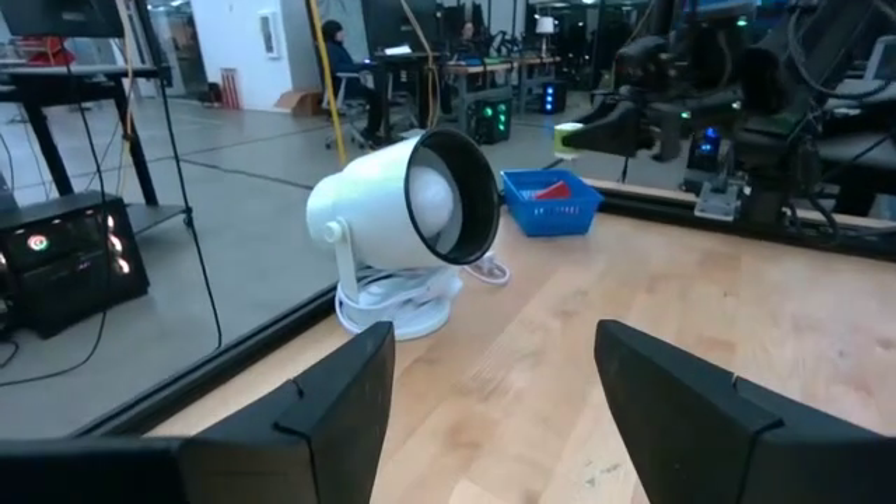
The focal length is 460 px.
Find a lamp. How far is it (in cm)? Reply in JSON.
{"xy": [402, 210], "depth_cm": 32.1}
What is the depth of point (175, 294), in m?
2.125
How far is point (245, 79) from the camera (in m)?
5.553
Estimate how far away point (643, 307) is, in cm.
46.2
